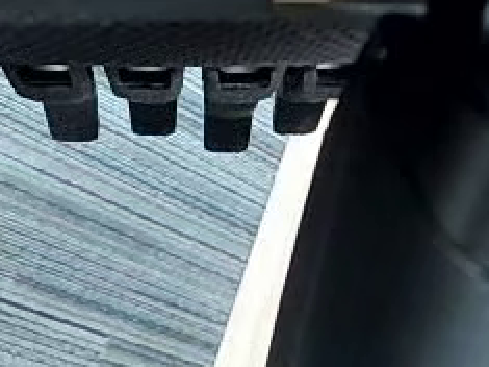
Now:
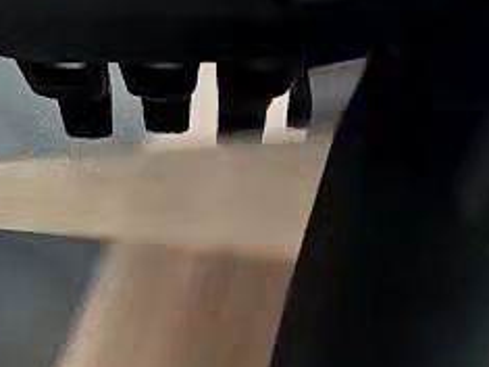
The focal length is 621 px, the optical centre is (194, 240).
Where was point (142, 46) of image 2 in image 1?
on the gripper
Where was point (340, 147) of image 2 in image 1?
on the gripper
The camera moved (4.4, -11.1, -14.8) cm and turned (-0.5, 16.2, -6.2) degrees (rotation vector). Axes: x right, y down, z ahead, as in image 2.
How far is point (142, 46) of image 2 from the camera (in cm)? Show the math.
In image 1: it moves with the camera, so can't triangulate
Estimated depth ≈ 7.2 cm
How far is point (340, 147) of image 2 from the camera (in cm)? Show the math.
In image 1: it moves with the camera, so can't triangulate
Estimated depth ≈ 5.4 cm
